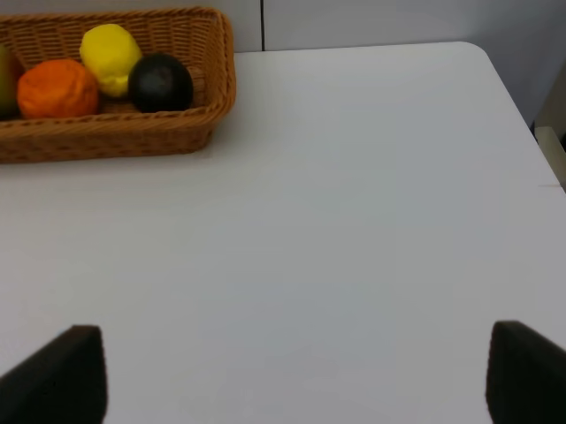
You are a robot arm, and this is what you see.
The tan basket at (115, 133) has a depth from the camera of 18.9 inches.
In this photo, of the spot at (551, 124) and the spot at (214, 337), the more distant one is the spot at (551, 124).
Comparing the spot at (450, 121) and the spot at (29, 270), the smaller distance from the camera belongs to the spot at (29, 270).
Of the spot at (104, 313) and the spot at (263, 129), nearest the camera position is the spot at (104, 313).
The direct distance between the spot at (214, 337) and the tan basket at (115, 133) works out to 8.2 inches.
